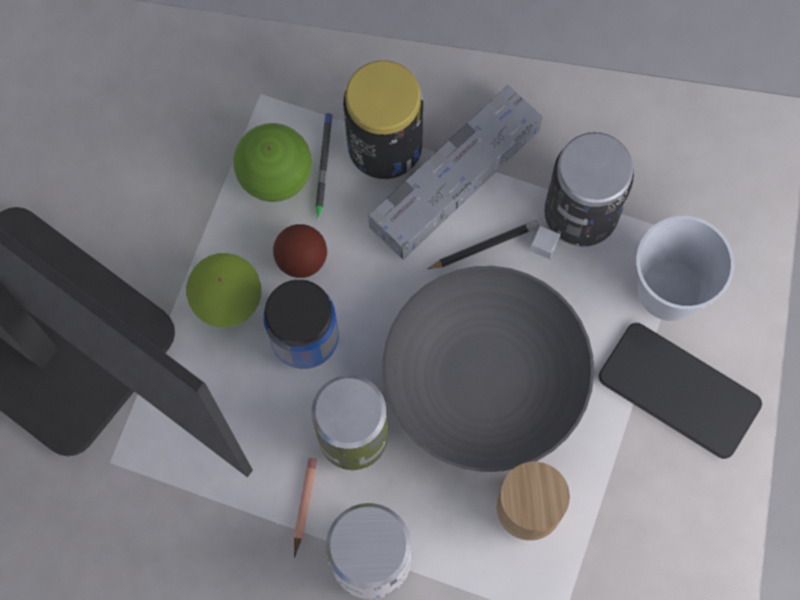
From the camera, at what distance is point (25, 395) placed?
1548 mm

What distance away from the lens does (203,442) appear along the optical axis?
1.379 metres

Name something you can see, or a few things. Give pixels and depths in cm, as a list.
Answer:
- pen [304,503]: 152.0 cm
- cube [544,242]: 157.4 cm

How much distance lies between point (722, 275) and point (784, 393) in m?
0.783

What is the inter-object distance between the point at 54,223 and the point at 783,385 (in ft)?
3.613

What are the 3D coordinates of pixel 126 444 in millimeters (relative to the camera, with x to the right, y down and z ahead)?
(-260, 137, 1545)

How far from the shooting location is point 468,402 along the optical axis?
1.550m

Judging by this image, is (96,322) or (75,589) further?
(75,589)

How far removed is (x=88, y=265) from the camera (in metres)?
1.582

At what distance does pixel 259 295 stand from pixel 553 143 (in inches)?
13.17

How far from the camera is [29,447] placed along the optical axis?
1.544 m

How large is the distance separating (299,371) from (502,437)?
20.5 cm

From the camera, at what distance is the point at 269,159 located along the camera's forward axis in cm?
154.7

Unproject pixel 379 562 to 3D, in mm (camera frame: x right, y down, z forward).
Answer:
(-18, 227, 1404)

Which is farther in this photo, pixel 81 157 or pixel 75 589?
pixel 81 157

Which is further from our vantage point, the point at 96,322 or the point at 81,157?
the point at 81,157

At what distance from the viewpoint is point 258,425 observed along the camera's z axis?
1549 mm

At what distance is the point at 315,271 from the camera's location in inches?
61.42
